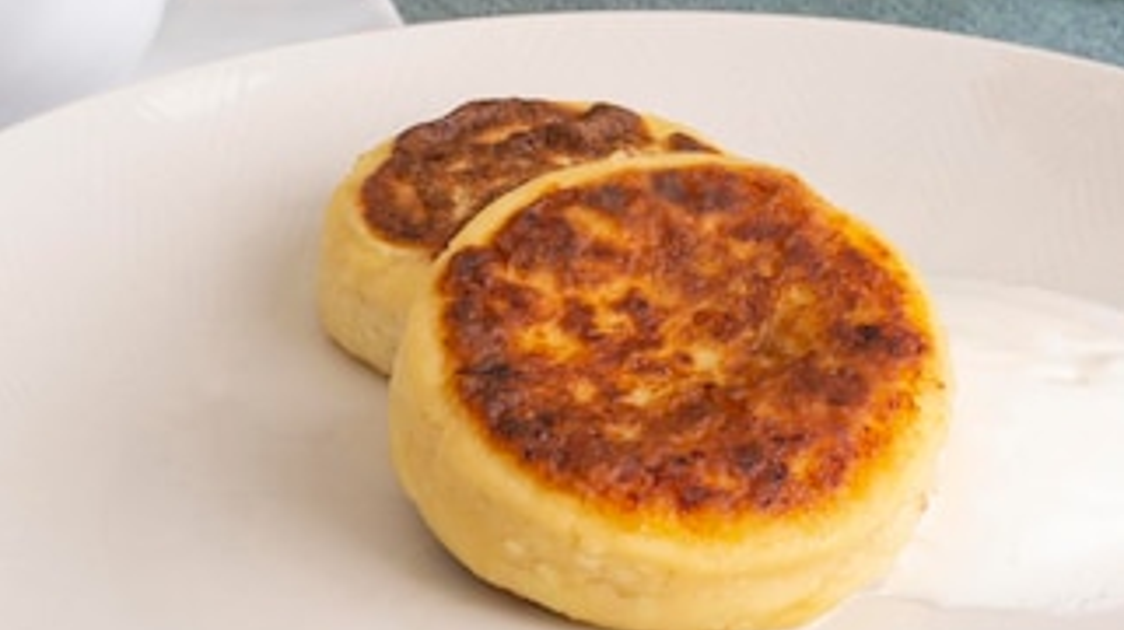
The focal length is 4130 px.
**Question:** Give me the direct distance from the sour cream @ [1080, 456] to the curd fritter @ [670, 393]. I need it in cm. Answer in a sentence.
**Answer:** My estimate is 6.0 cm.

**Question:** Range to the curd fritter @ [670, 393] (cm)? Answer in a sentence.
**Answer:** I'd say 55.7 cm.

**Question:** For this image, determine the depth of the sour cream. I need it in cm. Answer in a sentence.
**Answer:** The depth is 57.3 cm.

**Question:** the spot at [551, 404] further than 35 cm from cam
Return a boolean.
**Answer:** true

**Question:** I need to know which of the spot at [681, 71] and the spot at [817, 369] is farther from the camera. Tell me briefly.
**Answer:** The spot at [681, 71].

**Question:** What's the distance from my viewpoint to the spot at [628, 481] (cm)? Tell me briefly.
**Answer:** 53.9 cm or so.

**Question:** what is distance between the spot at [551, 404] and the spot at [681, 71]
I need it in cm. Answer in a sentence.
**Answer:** It comes to 12.3 cm.

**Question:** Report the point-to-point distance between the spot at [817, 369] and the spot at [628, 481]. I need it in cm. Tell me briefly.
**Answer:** ~3.5 cm

